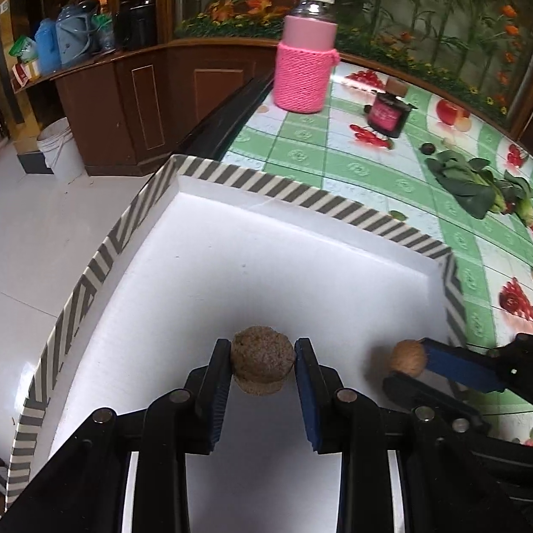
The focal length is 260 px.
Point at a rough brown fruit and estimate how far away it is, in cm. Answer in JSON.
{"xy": [261, 362], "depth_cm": 10.7}
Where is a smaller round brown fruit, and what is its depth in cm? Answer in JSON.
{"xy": [407, 357], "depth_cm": 11.4}
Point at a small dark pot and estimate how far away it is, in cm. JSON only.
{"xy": [386, 114], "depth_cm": 28.8}
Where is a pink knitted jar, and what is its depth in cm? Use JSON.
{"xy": [303, 64], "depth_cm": 24.5}
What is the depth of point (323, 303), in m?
0.164
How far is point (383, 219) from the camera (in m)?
0.168
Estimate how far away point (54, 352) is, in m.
0.093
